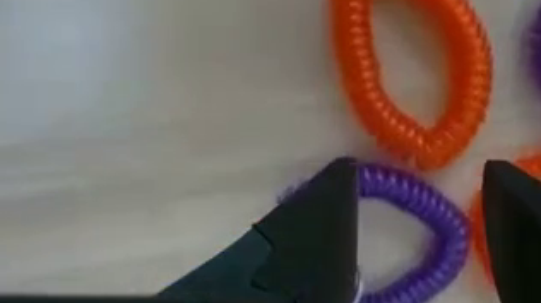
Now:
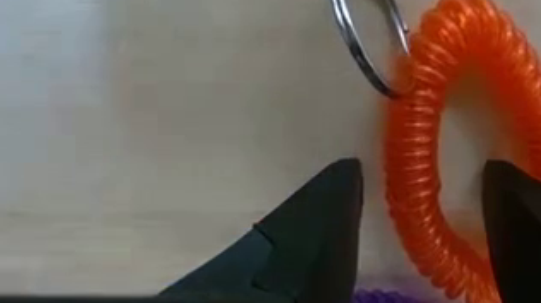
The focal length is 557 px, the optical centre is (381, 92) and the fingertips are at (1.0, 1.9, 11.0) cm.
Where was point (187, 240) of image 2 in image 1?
[198, 147]
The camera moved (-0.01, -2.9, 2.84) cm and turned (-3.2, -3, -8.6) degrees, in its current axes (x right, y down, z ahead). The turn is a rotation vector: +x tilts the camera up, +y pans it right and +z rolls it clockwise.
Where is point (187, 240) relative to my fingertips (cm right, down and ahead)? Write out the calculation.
Same point in image 1: (198, 147)
Lens distortion: small
With the camera's turn undone = (198, 147) rotated by (3.2, 3, 8.6) degrees = (226, 90)
Disparity in y = 90 - 240 = -150 px
Pixels from centre = 90 - 92 = -2 px
Depth = (focal length * move down - pixels from centre * move ahead) / disparity = (557 * (-2.9) - (-2) * 2.84) / (-150) = (-1615.3 - (-5.68)) / (-150) = -1609.62 / (-150) = 10.7 cm
Right of the camera = (x - centre x) * depth / focal length = (187 - 381) * 10.7 / 557 = -3.7 cm
Down from the camera = (y - centre y) * depth / focal length = (240 - 92) * 10.7 / 557 = 2.8 cm
From the fingertips = (right, down, depth) - fingertips = (-3.7, 2.8, 10.7) - (1.0, 1.9, 11.0) = (-4.7, 0.9, -0.3) cm
Between the fingers? maybe
